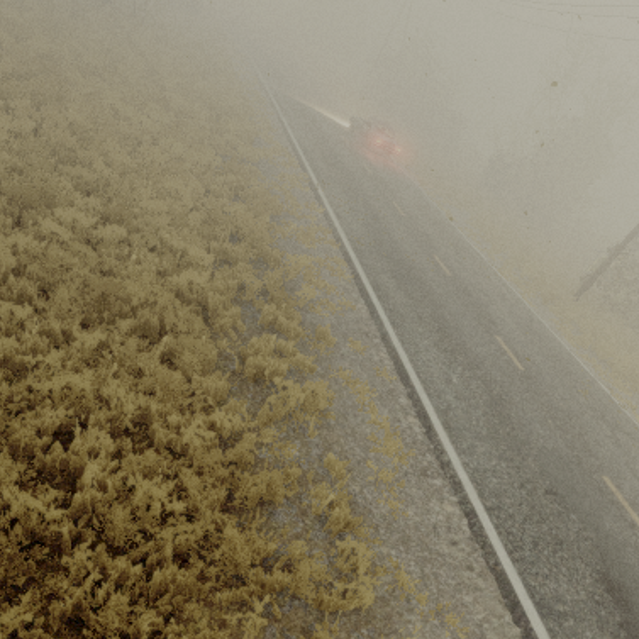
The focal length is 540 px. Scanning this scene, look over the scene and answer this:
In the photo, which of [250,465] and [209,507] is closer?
[209,507]

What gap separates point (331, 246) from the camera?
15.4 m

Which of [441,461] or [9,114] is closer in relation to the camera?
[441,461]

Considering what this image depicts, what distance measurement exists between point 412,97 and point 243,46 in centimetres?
1532

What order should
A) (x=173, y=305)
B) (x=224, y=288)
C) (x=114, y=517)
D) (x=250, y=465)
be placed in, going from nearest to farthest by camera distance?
(x=114, y=517) → (x=250, y=465) → (x=173, y=305) → (x=224, y=288)

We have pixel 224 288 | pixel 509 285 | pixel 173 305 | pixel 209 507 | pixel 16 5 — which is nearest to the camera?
pixel 209 507

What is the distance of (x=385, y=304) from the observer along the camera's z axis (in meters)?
13.0

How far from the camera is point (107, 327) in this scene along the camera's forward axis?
8.17 metres

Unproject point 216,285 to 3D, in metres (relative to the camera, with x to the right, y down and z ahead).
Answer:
(-1.85, -0.56, 10.19)

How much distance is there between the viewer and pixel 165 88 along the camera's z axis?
73.6ft

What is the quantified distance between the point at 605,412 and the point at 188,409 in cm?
1051

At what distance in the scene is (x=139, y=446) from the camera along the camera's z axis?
265 inches

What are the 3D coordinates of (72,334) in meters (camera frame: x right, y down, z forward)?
(-3.39, 0.26, 7.80)

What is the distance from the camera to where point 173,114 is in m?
19.2

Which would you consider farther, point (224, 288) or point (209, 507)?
point (224, 288)

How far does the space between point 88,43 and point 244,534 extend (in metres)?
22.1

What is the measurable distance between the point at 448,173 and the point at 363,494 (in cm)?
3342

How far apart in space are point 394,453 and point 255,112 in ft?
73.4

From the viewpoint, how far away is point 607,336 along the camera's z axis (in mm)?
19866

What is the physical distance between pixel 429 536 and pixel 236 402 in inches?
129
